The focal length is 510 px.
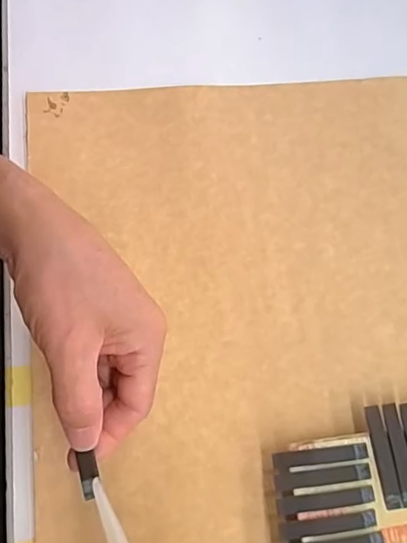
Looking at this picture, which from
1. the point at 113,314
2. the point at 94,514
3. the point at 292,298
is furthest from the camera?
the point at 292,298

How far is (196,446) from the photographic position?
1.107 ft

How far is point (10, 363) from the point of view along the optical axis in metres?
0.328

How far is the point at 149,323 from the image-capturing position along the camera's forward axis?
25.2 centimetres

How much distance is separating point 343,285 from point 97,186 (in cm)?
18.6

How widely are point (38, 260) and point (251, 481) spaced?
206 mm

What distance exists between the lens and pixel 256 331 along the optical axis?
0.352m

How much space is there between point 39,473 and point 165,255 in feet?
0.517

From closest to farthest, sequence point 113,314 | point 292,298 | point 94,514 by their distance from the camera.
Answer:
1. point 113,314
2. point 94,514
3. point 292,298

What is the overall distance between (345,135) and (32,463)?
0.309 m

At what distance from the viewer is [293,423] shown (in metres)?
0.346

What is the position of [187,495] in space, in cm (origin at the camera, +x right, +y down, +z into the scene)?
(-1.1, 13.8, 33.3)

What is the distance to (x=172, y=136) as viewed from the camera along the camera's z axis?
1.188 ft

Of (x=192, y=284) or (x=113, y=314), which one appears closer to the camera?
(x=113, y=314)

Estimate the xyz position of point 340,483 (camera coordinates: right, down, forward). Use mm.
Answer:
(82, 127, 328)

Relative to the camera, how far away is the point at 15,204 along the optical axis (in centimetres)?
24.3

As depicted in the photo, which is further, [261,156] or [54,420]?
[261,156]

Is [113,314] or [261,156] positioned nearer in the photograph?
[113,314]

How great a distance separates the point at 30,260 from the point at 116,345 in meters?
0.058

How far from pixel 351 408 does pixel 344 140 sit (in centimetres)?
18.8

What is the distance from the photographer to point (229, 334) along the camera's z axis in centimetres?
35.0

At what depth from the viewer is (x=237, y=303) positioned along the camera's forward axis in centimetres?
35.4

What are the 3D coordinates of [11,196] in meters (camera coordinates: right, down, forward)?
(-0.095, -0.038, 0.245)
